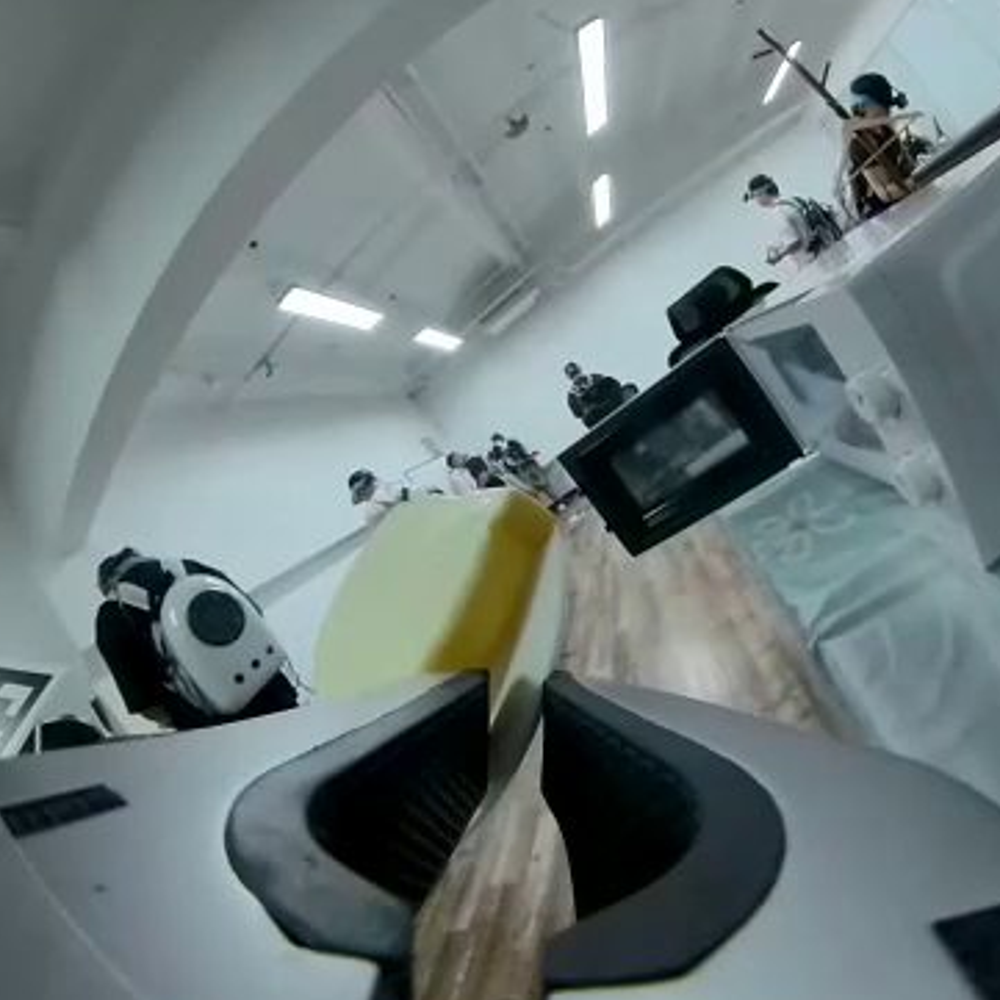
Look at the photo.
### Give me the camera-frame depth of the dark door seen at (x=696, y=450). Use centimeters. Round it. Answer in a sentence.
The camera sees the dark door seen at (x=696, y=450) at a depth of 67 centimeters.

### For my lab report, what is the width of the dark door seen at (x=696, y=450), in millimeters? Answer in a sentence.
The dark door seen at (x=696, y=450) has a width of 233 millimeters.

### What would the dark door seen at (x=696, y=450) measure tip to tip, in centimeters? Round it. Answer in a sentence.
The real-world length of the dark door seen at (x=696, y=450) comes to approximately 34 centimeters.

